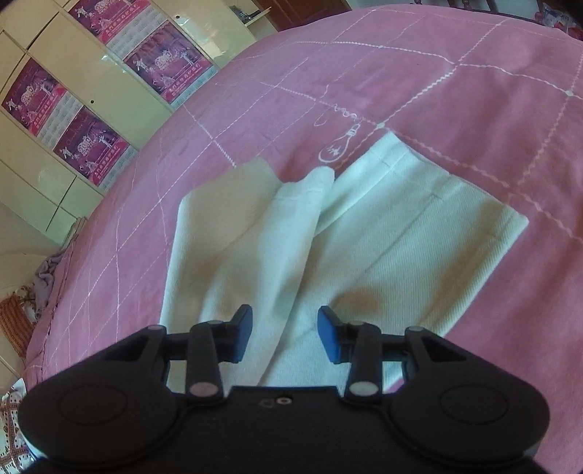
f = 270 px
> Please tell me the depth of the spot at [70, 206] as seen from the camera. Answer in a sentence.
The distance from the camera to the spot at [70, 206] is 145.7 centimetres.
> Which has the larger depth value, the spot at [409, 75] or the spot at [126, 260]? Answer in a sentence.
As for the spot at [409, 75] and the spot at [126, 260], the farther away is the spot at [126, 260].
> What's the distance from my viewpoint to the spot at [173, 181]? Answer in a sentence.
The camera's distance to the spot at [173, 181] comes out to 45.4 centimetres.
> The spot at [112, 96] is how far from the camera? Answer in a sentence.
The z-distance from the camera to the spot at [112, 96] is 122.5 centimetres.
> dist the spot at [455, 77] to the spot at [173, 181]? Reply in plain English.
Straight-line distance, the spot at [455, 77] to the spot at [173, 181]: 46.0 centimetres.
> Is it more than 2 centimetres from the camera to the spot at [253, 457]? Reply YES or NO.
YES
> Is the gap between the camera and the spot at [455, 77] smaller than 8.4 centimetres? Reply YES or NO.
NO
